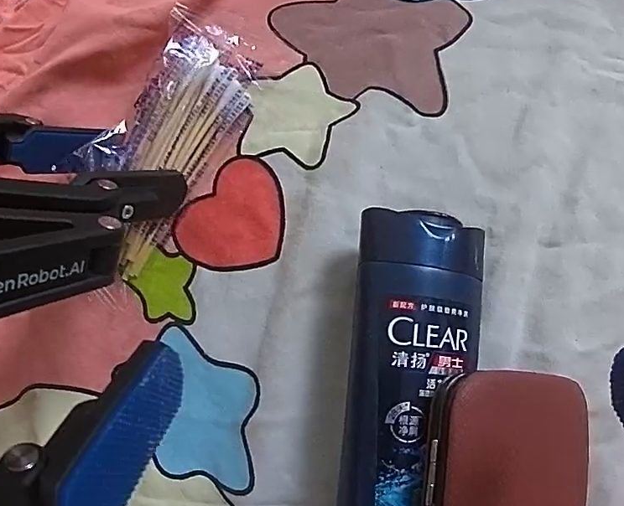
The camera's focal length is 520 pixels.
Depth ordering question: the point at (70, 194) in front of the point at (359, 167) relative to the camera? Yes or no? Yes.
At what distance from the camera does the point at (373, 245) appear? 0.160 m.
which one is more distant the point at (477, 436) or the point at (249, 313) The point at (249, 313).
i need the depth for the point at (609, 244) 0.172 m.
